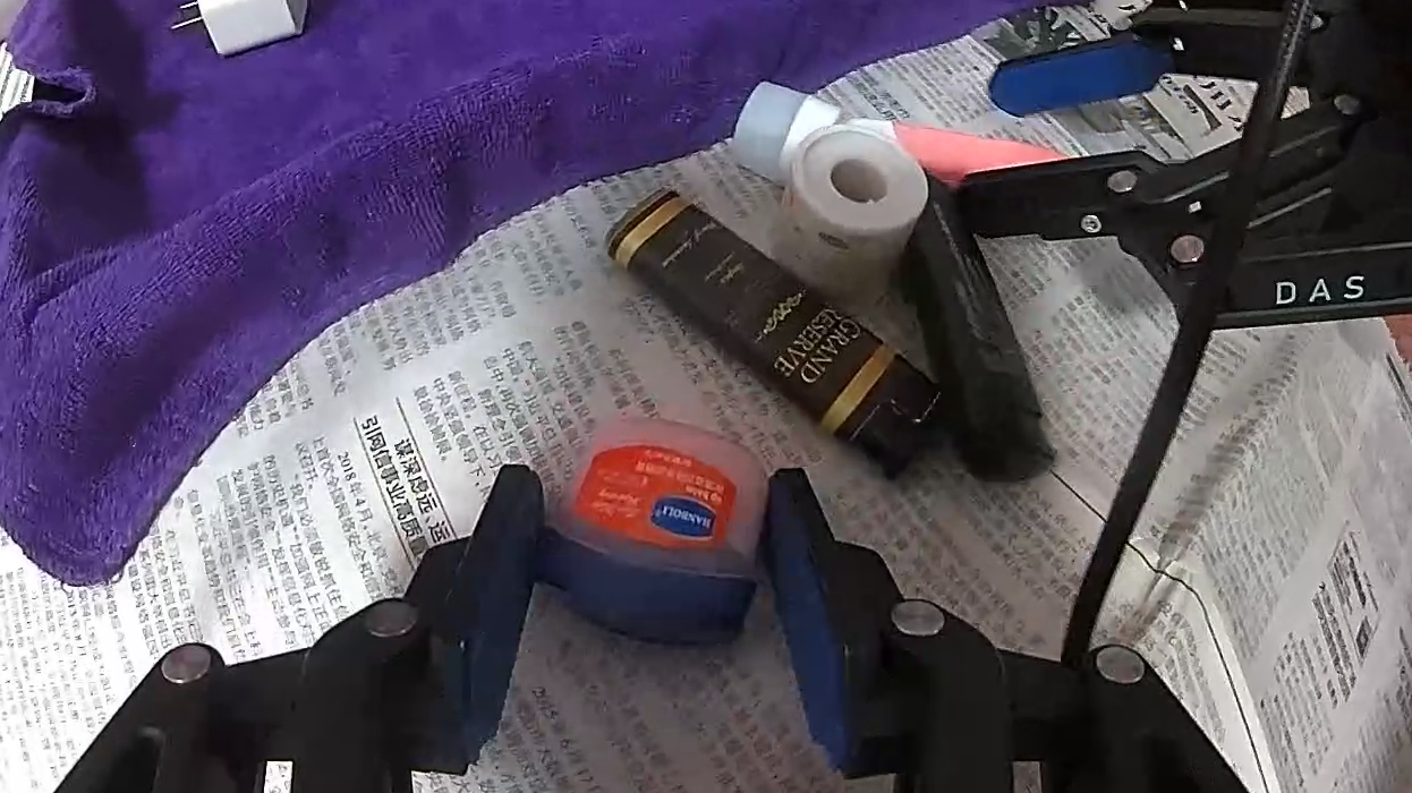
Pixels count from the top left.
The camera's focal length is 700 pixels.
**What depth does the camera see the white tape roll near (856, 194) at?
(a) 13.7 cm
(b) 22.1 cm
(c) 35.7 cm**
a

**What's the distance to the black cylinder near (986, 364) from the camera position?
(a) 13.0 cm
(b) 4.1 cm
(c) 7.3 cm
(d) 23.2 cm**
a

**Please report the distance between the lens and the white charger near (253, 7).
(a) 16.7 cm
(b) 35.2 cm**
a

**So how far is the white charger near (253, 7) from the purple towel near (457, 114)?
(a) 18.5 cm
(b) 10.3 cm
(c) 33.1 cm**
b

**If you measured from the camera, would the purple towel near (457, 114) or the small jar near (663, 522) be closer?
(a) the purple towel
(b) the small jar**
b

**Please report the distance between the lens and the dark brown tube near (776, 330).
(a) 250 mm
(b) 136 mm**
b

